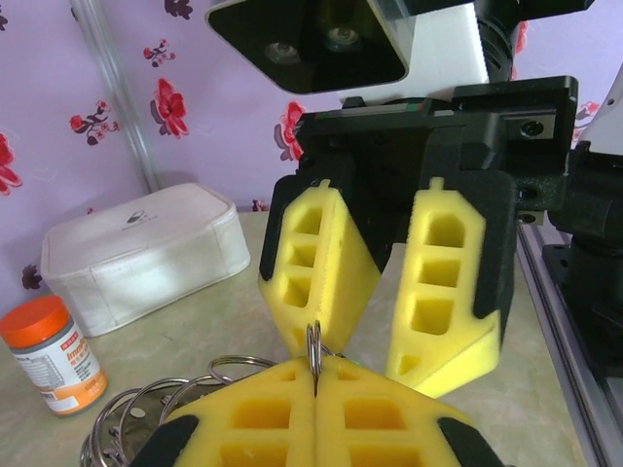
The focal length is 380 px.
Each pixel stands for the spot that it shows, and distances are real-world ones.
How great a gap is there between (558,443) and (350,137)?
0.27 metres

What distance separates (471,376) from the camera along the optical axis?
0.343 feet

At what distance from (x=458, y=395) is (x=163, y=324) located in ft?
1.14

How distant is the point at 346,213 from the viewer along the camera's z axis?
13.4cm

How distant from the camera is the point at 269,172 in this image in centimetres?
78.7

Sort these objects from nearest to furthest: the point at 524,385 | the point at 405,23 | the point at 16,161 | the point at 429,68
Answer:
1. the point at 405,23
2. the point at 429,68
3. the point at 524,385
4. the point at 16,161

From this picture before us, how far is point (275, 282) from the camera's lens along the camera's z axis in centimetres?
12.8

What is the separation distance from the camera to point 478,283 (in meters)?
0.10

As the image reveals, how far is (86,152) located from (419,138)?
30.31 inches

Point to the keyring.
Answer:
(313, 342)

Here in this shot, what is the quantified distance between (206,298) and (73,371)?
0.19m

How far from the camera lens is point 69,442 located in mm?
339

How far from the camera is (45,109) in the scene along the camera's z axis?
652 millimetres

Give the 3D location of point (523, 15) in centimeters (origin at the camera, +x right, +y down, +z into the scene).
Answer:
(10.5, -10.8, 18.7)

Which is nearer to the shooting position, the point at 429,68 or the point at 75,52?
the point at 429,68

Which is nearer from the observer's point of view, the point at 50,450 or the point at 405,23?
the point at 405,23

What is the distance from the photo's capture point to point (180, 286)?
1.691 ft

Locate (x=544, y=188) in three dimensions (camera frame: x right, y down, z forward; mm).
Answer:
(77, -15, 126)
